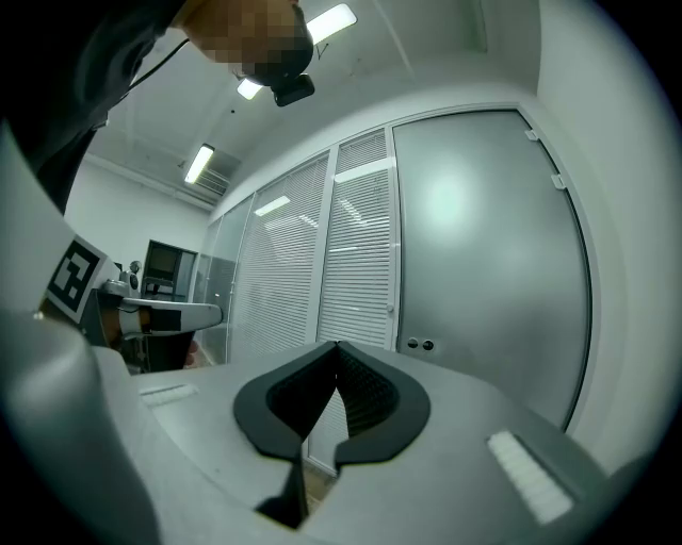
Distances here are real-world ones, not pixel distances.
The direct distance between the spot at pixel [440, 167] and the spot at pixel [192, 279] works out to five hundred one centimetres.
The spot at pixel [223, 135] and the spot at pixel [243, 283] sit about three hundred seventeen centimetres from each other.
Taking the spot at pixel [318, 186] as the reference, the spot at pixel [243, 283] is farther away by thirty-three centimetres.
The camera is separated from the spot at pixel [240, 223] by one hundred eighty-three centimetres.
